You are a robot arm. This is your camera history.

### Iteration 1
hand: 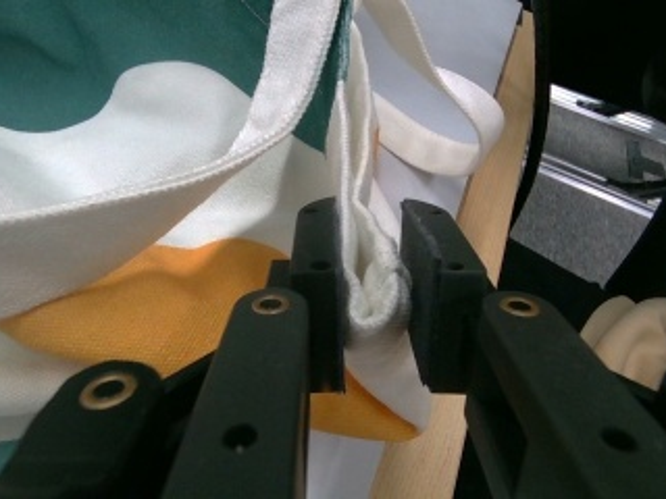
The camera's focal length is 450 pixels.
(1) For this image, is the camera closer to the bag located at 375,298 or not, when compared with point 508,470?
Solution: No.
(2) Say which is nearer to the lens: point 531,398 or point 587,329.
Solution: Point 531,398 is closer to the camera.
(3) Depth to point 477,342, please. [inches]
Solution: It's roughly 3.1 in from the lens.

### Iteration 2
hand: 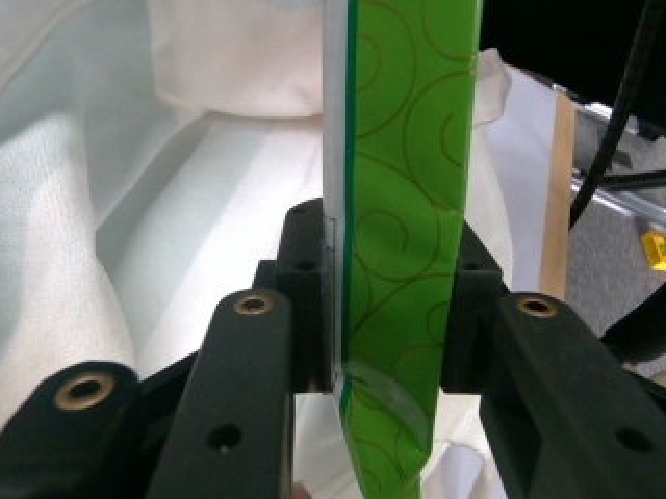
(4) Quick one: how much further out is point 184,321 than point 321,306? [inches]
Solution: Point 184,321 is 5.7 in farther back.
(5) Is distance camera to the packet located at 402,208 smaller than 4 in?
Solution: Yes.
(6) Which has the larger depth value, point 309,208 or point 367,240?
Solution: Farther: point 309,208
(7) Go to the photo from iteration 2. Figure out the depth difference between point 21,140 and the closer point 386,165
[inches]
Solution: Estimated 3.4 in.
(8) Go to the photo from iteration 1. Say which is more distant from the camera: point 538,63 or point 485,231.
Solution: The farther one is point 538,63.
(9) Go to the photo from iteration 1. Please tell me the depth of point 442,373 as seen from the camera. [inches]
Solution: It's about 3.4 in away.
